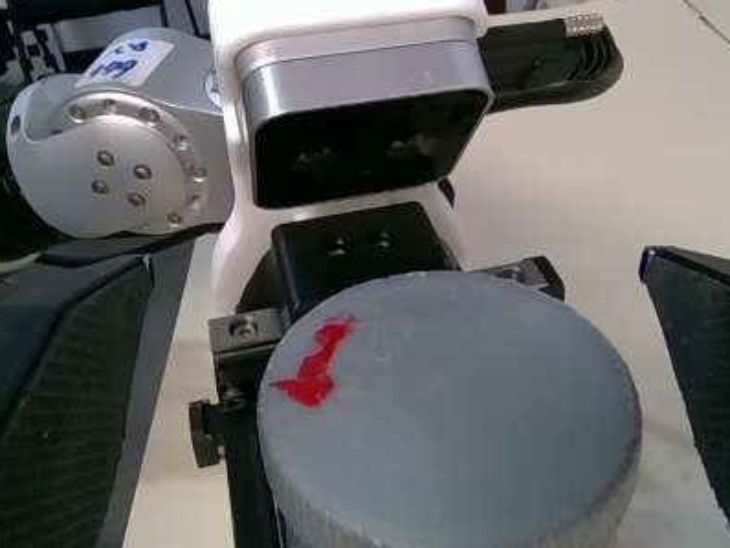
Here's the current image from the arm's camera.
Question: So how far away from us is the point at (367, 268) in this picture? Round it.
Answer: 0.15 m.

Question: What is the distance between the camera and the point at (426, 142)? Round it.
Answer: 0.13 m.

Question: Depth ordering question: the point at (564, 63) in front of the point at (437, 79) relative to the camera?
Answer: Nope.

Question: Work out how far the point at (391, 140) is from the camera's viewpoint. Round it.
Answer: 0.13 m.

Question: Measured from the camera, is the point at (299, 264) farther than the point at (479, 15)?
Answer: Yep.

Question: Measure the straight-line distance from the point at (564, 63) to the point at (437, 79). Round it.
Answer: 0.05 m.

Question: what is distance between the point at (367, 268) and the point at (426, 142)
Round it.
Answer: 0.03 m.

